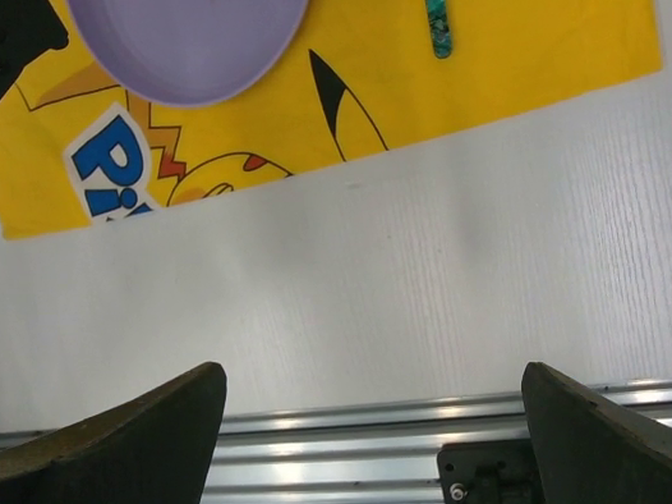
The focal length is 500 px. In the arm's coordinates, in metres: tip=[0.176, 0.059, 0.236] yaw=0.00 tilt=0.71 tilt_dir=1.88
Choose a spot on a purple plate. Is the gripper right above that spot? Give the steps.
Purple plate: pixel (178, 45)
Where the gripper would land: (455, 266)
Error right in the picture ≈ -0.211 m
Error up in the picture ≈ 0.160 m
Picture right, in the arm's axes = (cos(yaw), sin(yaw)) = (cos(0.00), sin(0.00)) = (1.000, 0.000)
Picture up, in the arm's axes = (-sin(yaw), cos(yaw)) = (0.000, 1.000)
Move = error right × picture right + error up × picture up = -0.211 × (1.000, 0.000) + 0.160 × (0.000, 1.000) = (-0.211, 0.160) m
Goal = tip + move = (0.176, 0.059) + (-0.211, 0.160) = (-0.035, 0.219) m
Distance to move = √((-0.211)² + 0.160²) = 0.265 m
Lined up (within 0.02 m)? 0.265 ≥ 0.02, so no
